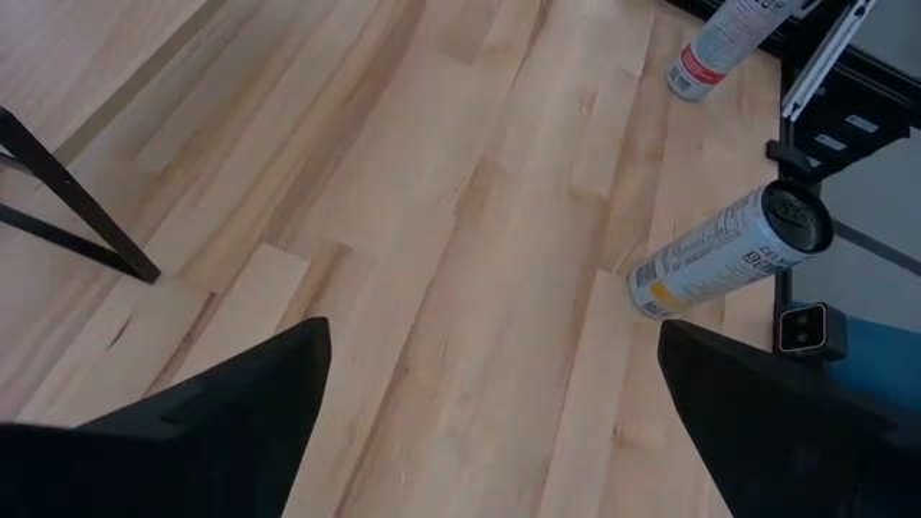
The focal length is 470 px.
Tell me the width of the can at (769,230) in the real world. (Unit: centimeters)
5.2 centimeters
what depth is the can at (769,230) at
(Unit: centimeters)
29.5 centimeters
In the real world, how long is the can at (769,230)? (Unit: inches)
6.2 inches
